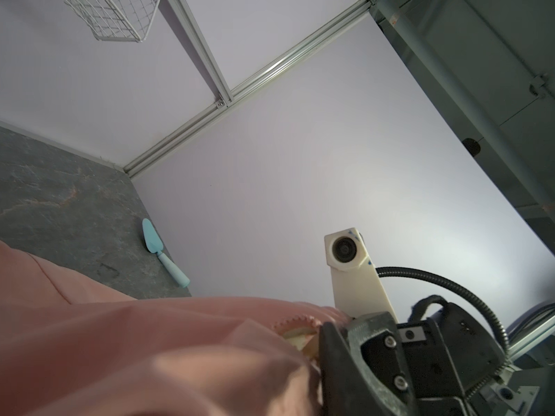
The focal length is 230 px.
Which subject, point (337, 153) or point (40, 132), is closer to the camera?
point (40, 132)

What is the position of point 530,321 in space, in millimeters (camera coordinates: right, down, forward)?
(704, 294, 635)

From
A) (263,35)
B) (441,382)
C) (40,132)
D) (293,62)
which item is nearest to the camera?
(441,382)

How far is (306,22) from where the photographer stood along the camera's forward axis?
70.8 centimetres

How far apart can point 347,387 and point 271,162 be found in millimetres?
721

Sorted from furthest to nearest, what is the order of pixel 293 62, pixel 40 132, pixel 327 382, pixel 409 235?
1. pixel 293 62
2. pixel 409 235
3. pixel 40 132
4. pixel 327 382

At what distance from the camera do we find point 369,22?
782 mm

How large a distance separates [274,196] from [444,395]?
64.3 centimetres

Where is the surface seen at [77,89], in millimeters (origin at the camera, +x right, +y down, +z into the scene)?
(-416, -231, 490)

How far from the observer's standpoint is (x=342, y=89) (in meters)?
0.766

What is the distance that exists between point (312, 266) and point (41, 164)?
667 mm

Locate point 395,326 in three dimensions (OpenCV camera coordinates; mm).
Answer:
(68, 64, 134)

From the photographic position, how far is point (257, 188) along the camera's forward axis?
75.3 cm

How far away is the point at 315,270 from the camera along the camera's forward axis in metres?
0.716

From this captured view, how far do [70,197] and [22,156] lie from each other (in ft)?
0.307

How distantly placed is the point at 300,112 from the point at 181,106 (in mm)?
368

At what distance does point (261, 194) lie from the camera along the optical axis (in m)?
0.751

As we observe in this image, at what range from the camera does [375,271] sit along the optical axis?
0.578 ft

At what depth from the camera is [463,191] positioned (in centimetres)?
70.8

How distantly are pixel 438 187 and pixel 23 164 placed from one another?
39.20 inches

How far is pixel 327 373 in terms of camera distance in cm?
6.8

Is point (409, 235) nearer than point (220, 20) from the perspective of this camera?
No
